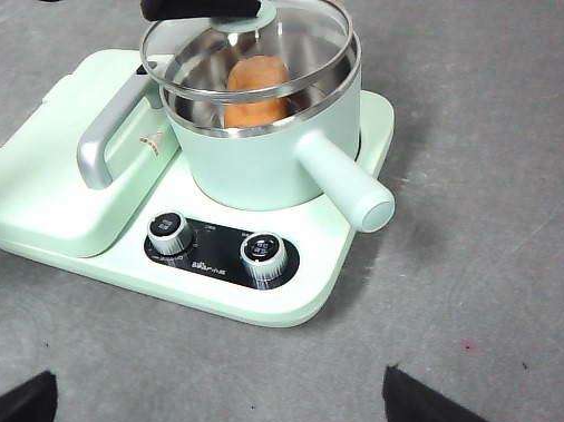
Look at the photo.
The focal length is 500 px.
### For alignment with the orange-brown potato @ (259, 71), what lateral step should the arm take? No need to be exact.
right: 0.03 m

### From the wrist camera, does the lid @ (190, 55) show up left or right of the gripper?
left

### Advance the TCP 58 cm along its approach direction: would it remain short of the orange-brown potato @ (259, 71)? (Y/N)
N

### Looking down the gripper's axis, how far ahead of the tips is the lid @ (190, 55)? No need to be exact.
approximately 0.31 m

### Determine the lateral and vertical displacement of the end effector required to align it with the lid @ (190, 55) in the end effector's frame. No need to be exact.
left: 0.02 m, up: 0.08 m

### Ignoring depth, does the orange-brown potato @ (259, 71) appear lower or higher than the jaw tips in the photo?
higher

